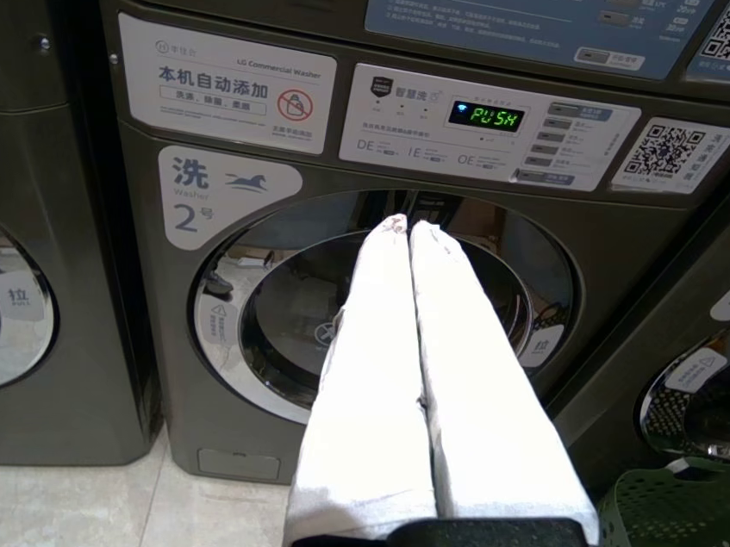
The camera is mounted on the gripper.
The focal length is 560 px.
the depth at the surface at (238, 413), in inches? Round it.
38 in
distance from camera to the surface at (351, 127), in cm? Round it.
54 cm
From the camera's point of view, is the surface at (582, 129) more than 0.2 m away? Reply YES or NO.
YES
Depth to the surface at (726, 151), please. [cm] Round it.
59 cm
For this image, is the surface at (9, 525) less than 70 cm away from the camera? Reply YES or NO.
NO
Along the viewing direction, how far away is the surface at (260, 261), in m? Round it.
0.69 m
